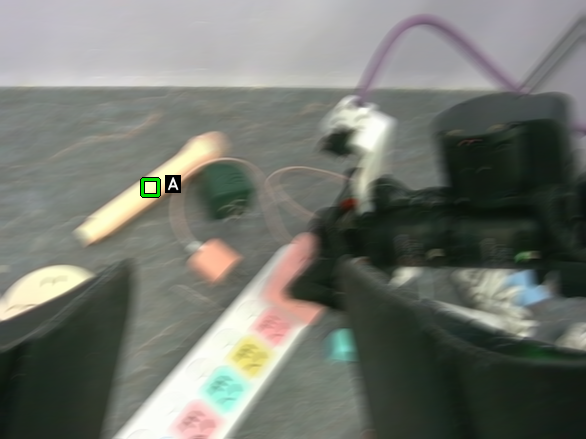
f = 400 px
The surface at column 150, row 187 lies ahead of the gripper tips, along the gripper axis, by 28.0 cm.
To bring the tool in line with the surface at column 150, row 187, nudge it left.
